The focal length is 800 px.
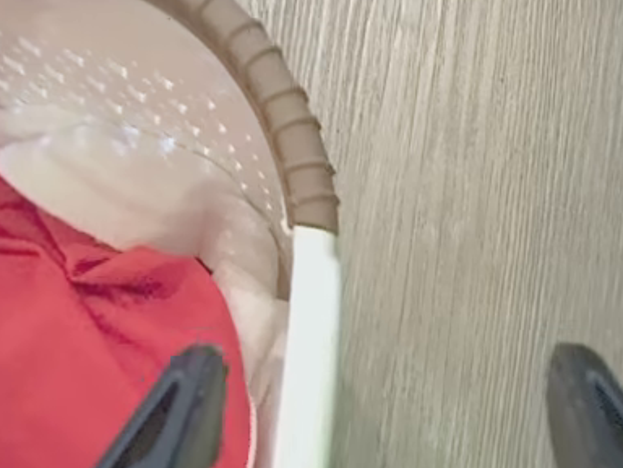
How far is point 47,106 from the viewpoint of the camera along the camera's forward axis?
25.0 centimetres

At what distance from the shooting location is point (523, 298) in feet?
1.036

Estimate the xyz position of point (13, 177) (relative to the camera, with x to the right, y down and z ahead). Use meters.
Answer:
(-0.094, -0.018, 0.260)

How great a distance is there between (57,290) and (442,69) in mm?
179

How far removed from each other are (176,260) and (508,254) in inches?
5.36

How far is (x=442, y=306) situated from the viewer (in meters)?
0.320

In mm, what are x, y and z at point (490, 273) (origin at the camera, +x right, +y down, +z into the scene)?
(73, 16, 319)

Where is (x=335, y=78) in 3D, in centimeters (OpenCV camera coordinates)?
(1.0, -6.6, 34.2)

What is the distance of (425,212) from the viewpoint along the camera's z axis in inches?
12.87

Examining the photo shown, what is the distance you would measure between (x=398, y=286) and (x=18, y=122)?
154 mm

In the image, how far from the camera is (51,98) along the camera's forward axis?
246 millimetres

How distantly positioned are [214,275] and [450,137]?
0.126 meters

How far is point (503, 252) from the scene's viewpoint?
0.320 metres

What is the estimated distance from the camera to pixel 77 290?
26.2 cm

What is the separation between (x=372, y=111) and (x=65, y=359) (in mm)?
161

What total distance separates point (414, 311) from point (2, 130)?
6.50 inches

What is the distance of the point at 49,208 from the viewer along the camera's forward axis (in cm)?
26.1

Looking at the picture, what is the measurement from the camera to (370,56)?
1.121 feet
